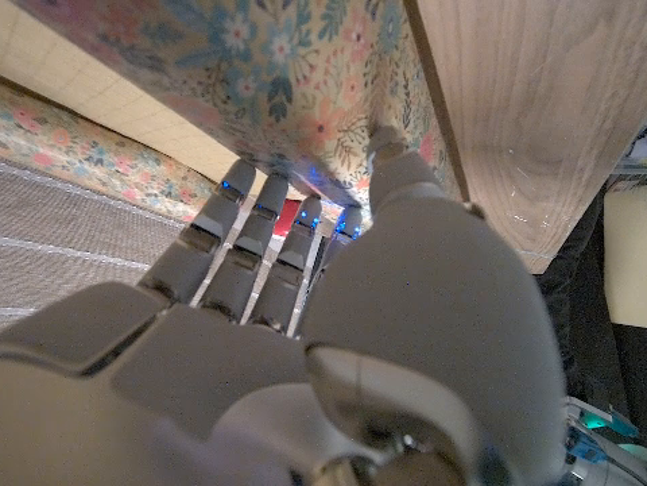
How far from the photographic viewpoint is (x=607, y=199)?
1220 mm

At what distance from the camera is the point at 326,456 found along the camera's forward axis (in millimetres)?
54

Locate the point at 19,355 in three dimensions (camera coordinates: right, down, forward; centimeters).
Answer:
(-5.7, 1.9, 5.1)

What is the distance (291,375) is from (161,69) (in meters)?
0.087

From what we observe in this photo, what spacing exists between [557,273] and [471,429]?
4.176 feet

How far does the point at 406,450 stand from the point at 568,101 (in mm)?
167

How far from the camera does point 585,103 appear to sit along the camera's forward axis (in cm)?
15.0

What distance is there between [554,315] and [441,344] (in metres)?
1.293

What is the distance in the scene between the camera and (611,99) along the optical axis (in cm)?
14.5

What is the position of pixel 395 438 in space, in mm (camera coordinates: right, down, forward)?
(13, 32, 54)

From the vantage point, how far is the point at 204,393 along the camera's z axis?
0.058 metres

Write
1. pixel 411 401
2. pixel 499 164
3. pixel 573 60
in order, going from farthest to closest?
pixel 499 164 → pixel 573 60 → pixel 411 401

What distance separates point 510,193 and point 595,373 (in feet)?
4.167

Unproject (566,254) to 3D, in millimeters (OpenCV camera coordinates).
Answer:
(811, 38, 1079)

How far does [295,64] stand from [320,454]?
0.094 metres

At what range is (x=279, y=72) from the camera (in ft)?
0.302

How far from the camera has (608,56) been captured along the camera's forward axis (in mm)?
125

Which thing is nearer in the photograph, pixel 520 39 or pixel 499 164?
pixel 520 39

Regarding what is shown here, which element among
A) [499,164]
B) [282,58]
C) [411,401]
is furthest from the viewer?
[499,164]

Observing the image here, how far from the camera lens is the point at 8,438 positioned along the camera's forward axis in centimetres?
4.5

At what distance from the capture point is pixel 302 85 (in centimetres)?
9.5

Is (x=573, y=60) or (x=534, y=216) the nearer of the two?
(x=573, y=60)

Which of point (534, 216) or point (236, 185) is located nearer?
point (236, 185)
